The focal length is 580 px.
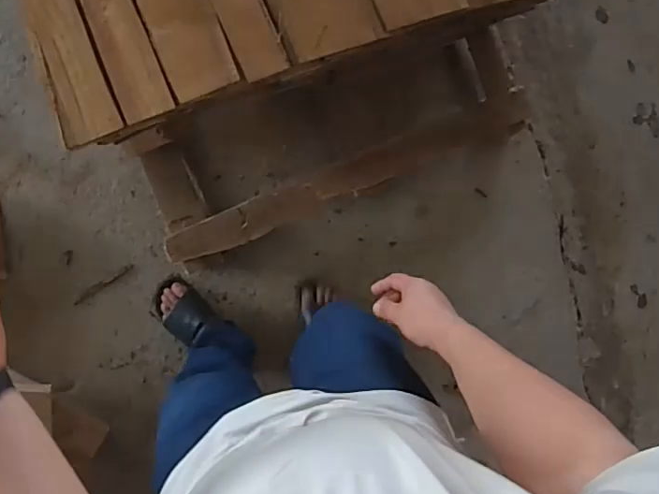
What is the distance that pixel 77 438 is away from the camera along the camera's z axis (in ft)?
4.16

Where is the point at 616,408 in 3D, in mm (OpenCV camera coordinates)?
(1049, 552, 1831)

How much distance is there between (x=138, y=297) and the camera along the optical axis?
4.397 ft

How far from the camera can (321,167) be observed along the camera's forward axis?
1392 mm

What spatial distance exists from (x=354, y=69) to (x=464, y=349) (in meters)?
0.93

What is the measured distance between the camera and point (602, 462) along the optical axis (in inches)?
15.90

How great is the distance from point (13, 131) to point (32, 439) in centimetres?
110.9

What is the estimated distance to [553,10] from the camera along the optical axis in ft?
5.47

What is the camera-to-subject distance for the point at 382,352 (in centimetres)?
74.3

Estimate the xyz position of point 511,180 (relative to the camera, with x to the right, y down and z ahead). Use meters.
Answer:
(0.515, -0.189, 1.561)

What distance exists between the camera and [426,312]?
649 mm

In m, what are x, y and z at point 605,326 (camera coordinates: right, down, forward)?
(0.933, 0.247, 1.767)

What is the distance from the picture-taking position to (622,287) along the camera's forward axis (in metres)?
1.77

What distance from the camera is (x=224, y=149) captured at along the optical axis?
4.457 ft
